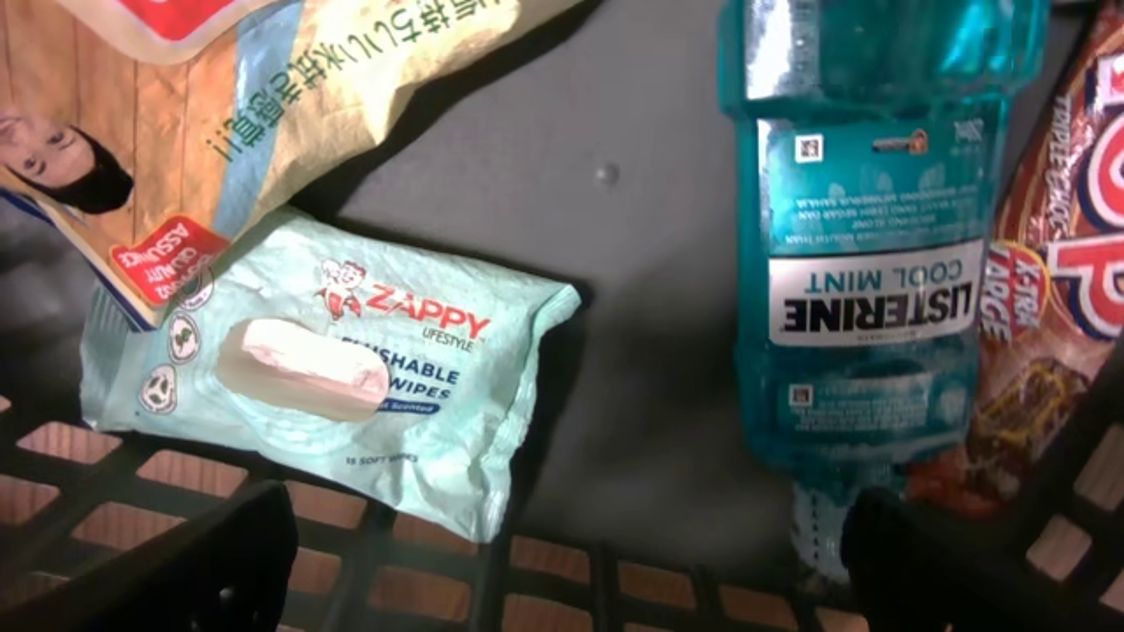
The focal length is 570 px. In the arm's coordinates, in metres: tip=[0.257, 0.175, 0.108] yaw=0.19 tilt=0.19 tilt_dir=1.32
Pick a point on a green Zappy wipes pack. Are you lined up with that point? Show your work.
Green Zappy wipes pack: at (450, 315)
Spot straight below the gripper: (543, 368)
Error right in the image ~ -0.024 m
Error up in the image ~ 0.016 m
Image right, in the arm's axes = (cos(yaw), sin(yaw)) = (cos(0.19), sin(0.19)) = (0.982, 0.189)
Image up, in the arm's axes = (-sin(yaw), cos(yaw)) = (-0.189, 0.982)
Move = error right * image right + error up * image up = -0.024 * (0.982, 0.189) + 0.016 * (-0.189, 0.982) = (-0.027, 0.011) m
Goal = tip + move = (0.257, 0.175) + (-0.027, 0.011) = (0.230, 0.186) m
Distance to move = sqrt((-0.027)**2 + 0.011**2) = 0.029 m
Lined up (within 0.02 m)? 0.029 >= 0.02, so no
